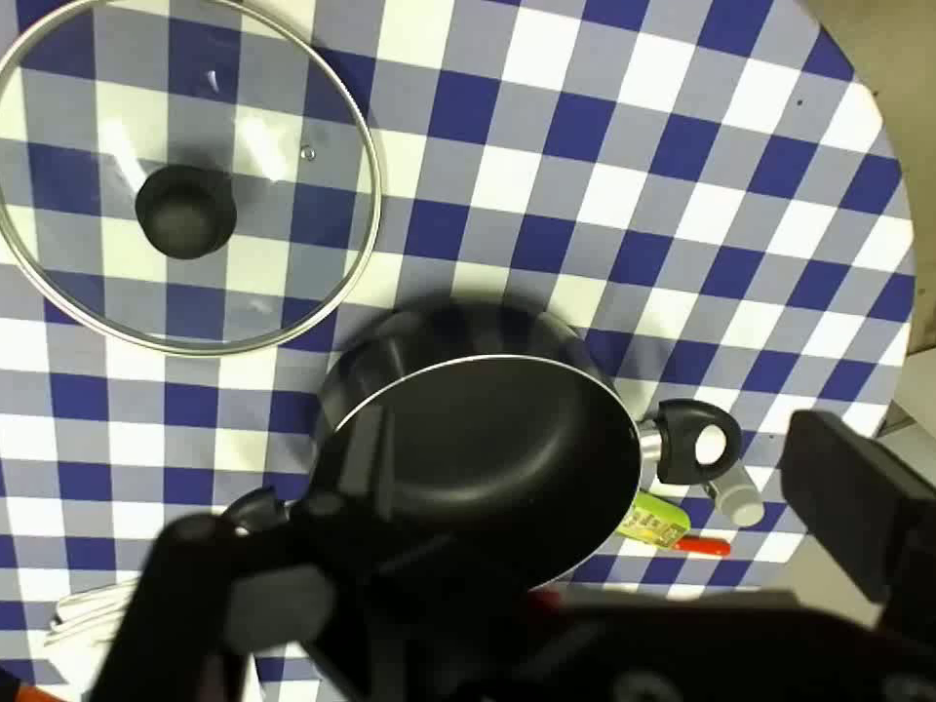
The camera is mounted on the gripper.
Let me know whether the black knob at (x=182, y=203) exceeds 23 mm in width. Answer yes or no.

yes

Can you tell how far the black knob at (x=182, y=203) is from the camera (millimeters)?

about 408 mm

